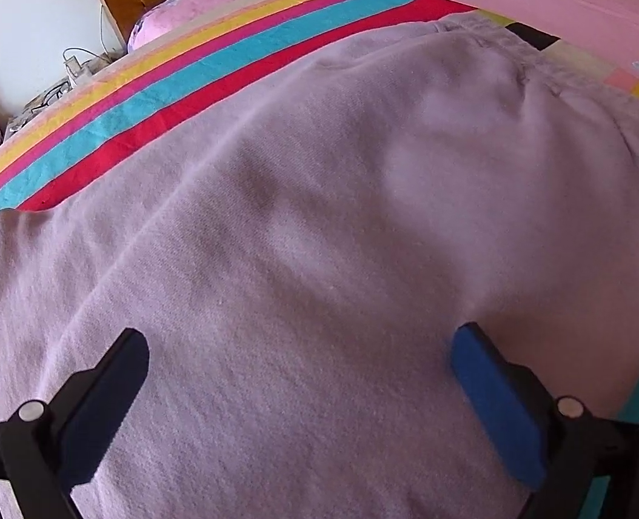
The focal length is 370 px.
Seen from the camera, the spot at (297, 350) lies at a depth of 11.8 centimeters.
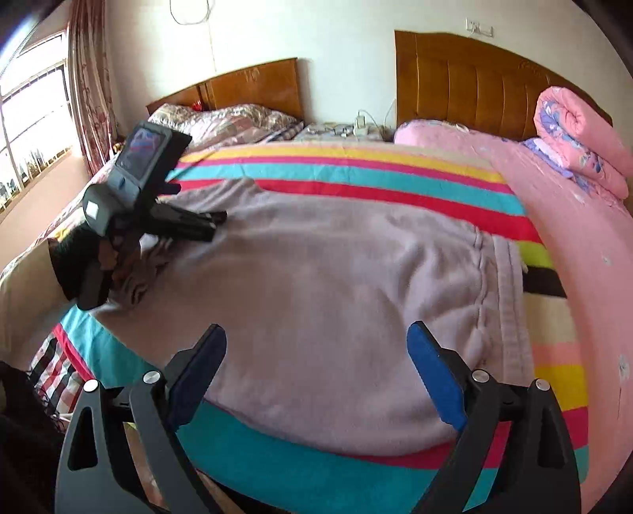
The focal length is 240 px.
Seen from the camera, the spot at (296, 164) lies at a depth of 42.2 centimeters.
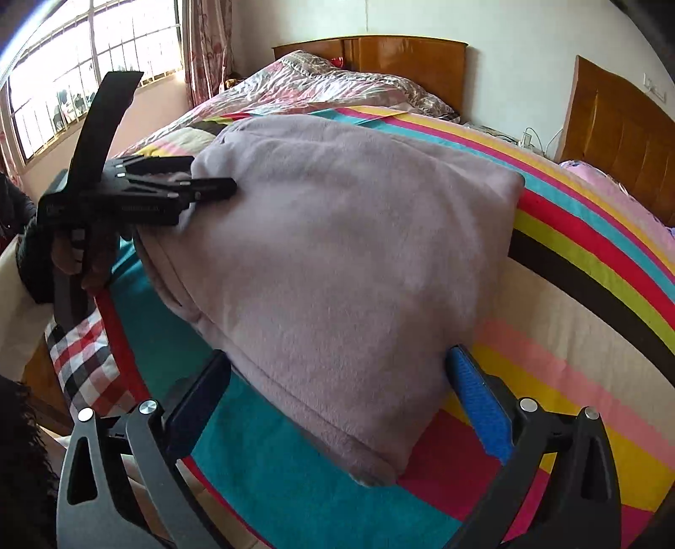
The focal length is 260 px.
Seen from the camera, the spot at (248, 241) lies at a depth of 12.9 centimeters.
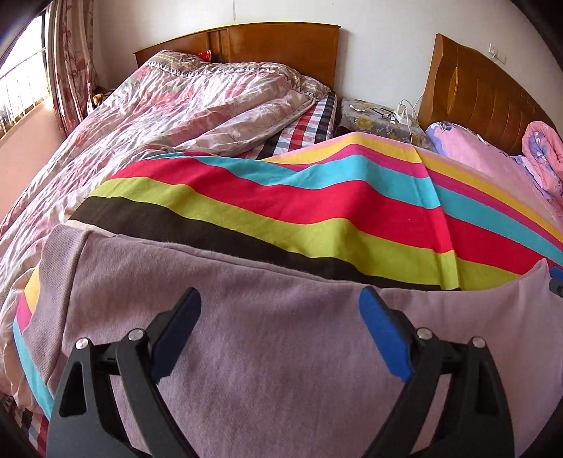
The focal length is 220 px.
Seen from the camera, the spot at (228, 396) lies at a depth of 8.8 centimeters.
